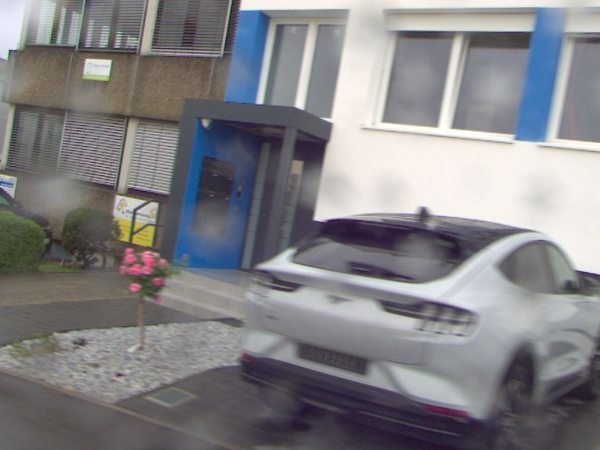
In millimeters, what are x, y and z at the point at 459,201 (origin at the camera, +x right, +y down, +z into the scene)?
(2206, -303, 8801)

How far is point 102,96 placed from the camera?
1676cm

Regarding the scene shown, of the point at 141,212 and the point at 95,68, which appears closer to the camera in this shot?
the point at 141,212

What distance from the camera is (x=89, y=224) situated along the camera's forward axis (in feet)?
43.1

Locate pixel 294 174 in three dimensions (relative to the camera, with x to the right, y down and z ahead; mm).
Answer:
(-72, -813, 11092)

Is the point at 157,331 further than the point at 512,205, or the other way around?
the point at 512,205

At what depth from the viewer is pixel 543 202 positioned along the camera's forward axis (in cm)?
814

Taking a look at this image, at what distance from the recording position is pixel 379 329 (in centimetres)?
362

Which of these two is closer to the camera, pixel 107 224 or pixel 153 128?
pixel 107 224

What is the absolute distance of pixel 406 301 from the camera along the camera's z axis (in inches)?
141

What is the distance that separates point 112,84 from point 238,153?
267 inches

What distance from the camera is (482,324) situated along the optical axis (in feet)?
11.7

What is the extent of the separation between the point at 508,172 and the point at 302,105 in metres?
3.85

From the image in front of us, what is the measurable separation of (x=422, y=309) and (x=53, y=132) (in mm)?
16516

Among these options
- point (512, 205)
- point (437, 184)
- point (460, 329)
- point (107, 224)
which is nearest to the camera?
point (460, 329)

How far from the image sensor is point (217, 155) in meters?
10.8

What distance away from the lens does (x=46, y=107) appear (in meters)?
18.0

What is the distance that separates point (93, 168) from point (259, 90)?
7.12 meters

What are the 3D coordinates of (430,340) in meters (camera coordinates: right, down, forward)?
(0.72, 0.62, 3.52)

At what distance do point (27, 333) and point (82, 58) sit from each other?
11.6 m

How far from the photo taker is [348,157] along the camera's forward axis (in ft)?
32.5

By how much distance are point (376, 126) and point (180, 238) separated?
138 inches

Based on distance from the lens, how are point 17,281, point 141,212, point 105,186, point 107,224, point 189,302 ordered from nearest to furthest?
1. point 189,302
2. point 17,281
3. point 107,224
4. point 141,212
5. point 105,186
